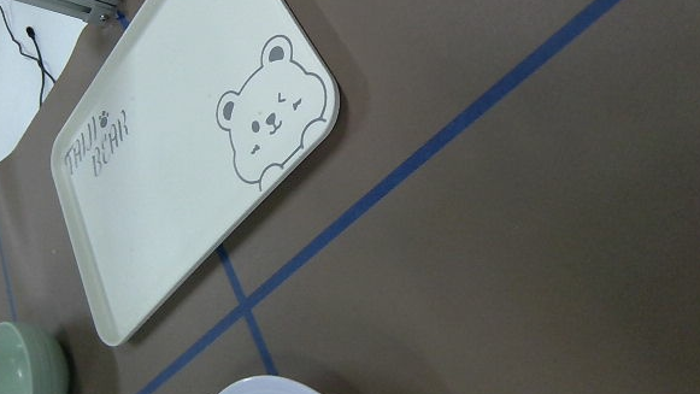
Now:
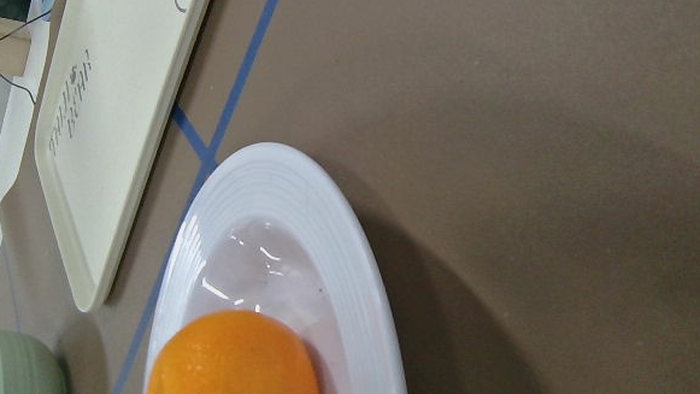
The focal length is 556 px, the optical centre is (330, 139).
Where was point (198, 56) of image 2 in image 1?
[248, 222]
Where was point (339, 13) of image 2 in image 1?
[370, 296]
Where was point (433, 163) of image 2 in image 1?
out of view
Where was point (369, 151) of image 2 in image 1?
out of view
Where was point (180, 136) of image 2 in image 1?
[220, 267]
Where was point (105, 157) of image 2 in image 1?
[138, 226]
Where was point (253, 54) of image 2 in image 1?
[298, 265]
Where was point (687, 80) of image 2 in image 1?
out of view
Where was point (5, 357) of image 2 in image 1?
[32, 357]
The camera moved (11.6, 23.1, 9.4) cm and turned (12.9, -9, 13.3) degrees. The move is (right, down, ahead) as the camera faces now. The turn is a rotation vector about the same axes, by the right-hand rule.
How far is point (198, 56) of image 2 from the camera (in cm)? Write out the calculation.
Match in image 1: (248, 222)
Lens distortion: small
With the camera's turn undone = (248, 222) rotated by (-12.9, 9, -13.3) degrees = (371, 362)
Disparity in y = 362 - 56 = 306 px
Pixels from centre = 362 - 139 = 223 px
Depth = (focal length × move down - pixels from centre × move ahead) / disparity = (556 × 23.1 - 223 × 9.4) / 306 = (12843.6 - 2096.2) / 306 = 10747.4 / 306 = 35.1 cm
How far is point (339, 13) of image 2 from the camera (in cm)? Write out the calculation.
Match in image 1: (370, 296)
Lens distortion: small
With the camera's turn undone = (370, 296) rotated by (-12.9, 9, -13.3) degrees = (523, 423)
Disparity in y = 423 - 13 = 410 px
Pixels from centre = 423 - 139 = 284 px
Depth = (focal length × move down - pixels from centre × move ahead) / disparity = (556 × 23.1 - 284 × 9.4) / 410 = (12843.6 - 2669.6) / 410 = 10174 / 410 = 24.8 cm
